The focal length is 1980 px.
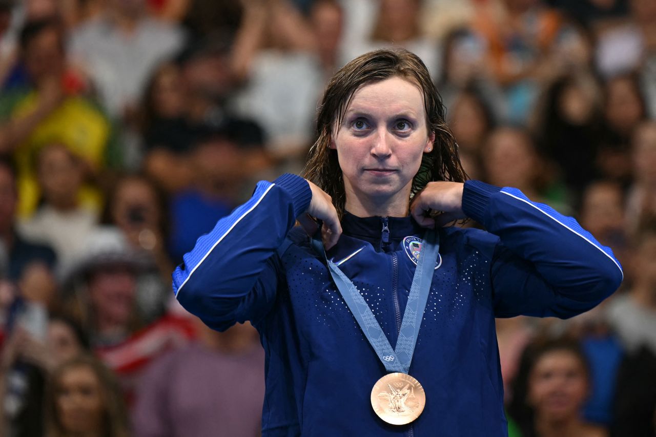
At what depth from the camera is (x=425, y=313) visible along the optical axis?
5.41 meters

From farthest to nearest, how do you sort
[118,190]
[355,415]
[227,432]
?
[118,190]
[227,432]
[355,415]

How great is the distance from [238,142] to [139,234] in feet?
6.27

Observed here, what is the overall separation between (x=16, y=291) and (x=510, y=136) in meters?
4.14

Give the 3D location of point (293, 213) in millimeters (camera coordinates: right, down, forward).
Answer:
(-95, -14, 5520)

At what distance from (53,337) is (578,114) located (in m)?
5.02

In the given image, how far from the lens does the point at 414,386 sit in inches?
205

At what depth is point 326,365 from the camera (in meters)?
5.26

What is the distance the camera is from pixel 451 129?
634cm

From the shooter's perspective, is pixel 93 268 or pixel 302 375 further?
pixel 93 268

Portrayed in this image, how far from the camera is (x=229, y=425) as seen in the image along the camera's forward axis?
36.1ft

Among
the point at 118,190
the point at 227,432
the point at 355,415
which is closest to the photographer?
the point at 355,415

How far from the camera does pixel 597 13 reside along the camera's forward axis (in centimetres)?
1714

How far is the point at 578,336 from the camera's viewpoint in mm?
11805

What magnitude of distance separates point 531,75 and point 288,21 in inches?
91.3

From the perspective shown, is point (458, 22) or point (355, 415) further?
point (458, 22)

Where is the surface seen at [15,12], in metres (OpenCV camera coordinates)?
(-2.64, -1.74, 16.69)

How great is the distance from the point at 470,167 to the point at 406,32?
2.97 meters

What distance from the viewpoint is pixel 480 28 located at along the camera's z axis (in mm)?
17062

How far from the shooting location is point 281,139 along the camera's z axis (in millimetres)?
15961

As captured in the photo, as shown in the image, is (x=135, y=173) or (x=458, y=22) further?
(x=458, y=22)

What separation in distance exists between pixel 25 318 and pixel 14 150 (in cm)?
322

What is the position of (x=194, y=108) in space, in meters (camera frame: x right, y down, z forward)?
(-1.09, -0.90, 16.14)
